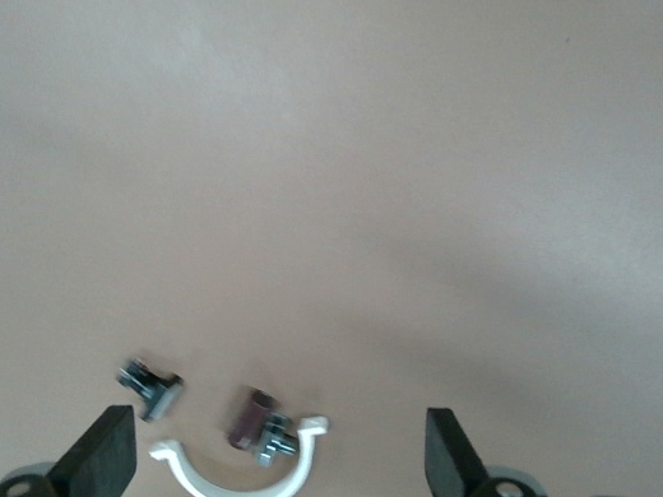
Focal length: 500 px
Please report the distance between the lens and the spot at pixel (357, 320).

Depth: 20.9 inches.

What's the length of the vector from the spot at pixel (7, 156) to the spot at pixel (357, 320)?

About 16.2 inches apart.

From the camera's point of view, is the spot at pixel (264, 37) more than 30 inches away? (Y/N)

N

How far is the spot at pixel (432, 26) away from the spot at pixel (604, 486)?

20.8 inches

